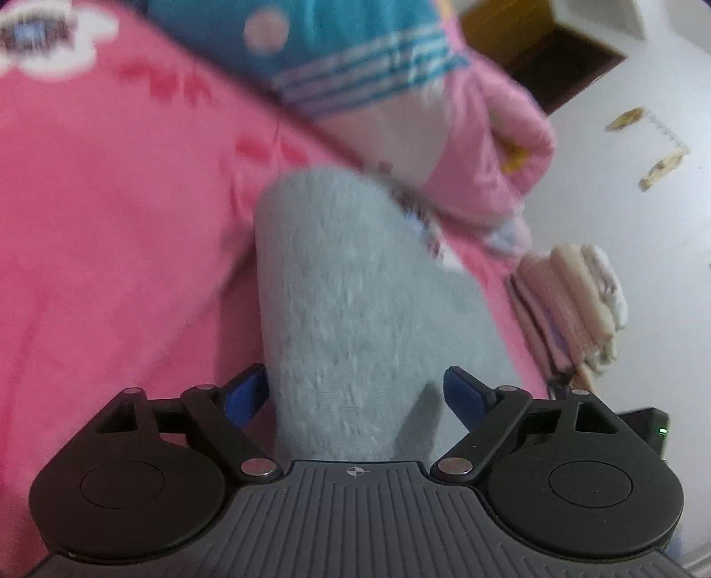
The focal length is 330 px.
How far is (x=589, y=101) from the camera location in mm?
1564

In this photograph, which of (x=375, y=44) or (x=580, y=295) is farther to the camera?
(x=580, y=295)

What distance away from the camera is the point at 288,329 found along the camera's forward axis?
0.135 metres

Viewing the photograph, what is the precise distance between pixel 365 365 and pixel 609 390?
168.8cm

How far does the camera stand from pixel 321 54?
1.063 ft

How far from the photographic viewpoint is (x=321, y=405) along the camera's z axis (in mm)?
113

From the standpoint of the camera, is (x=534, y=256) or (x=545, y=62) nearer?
(x=534, y=256)

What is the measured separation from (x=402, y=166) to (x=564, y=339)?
0.495 m

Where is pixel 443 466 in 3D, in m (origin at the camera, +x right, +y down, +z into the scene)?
(0.018, 0.036, 0.061)

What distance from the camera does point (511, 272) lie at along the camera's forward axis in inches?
31.69

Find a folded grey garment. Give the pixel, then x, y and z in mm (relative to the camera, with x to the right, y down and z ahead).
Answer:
[356, 289], at (-1, -2, 147)

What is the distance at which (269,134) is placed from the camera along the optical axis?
0.348m

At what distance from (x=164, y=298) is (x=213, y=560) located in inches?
5.95

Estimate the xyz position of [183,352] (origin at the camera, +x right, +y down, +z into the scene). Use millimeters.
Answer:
(-88, 30, 150)

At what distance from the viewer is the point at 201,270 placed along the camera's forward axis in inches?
7.26

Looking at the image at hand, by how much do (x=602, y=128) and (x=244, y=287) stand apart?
2298 millimetres

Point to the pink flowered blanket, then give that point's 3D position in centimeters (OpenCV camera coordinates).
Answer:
[111, 222], at (-14.5, -4.1, 15.2)

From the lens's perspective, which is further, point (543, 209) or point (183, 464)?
point (543, 209)

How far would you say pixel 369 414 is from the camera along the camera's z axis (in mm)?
115
